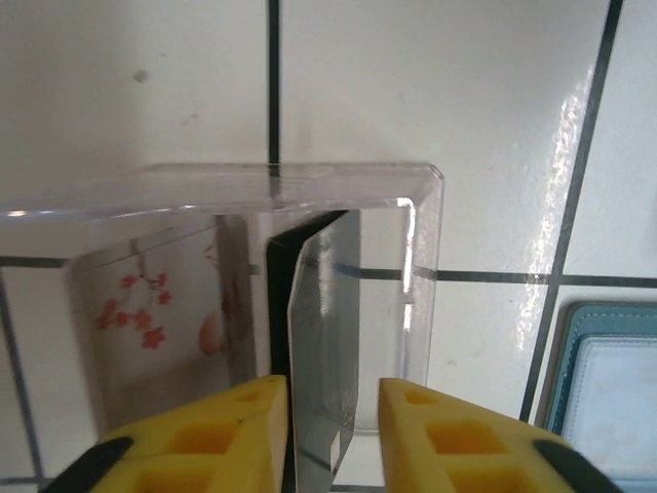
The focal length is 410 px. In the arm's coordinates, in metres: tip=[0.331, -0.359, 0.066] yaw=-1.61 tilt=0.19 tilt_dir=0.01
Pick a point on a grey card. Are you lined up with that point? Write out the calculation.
Grey card: at (323, 309)
Going straight down, the gripper lands at: (332, 352)
Offset right in the picture ≈ -0.002 m
Offset up in the picture ≈ 0.013 m
Picture right, in the arm's axes = (cos(yaw), sin(yaw)) = (cos(-1.61), sin(-1.61)) = (-0.039, -0.999)
Picture up, in the arm's axes = (-sin(yaw), cos(yaw)) = (0.999, -0.039)
Move = offset right × picture right + offset up × picture up = -0.002 × (-0.039, -0.999) + 0.013 × (0.999, -0.039) = (0.013, 0.001) m
Goal = tip + move = (0.331, -0.359) + (0.013, 0.001) = (0.344, -0.358) m
Distance to move = √(0.013² + 0.001²) = 0.013 m
Lined up (within 0.02 m)? 0.013 < 0.02, so yes
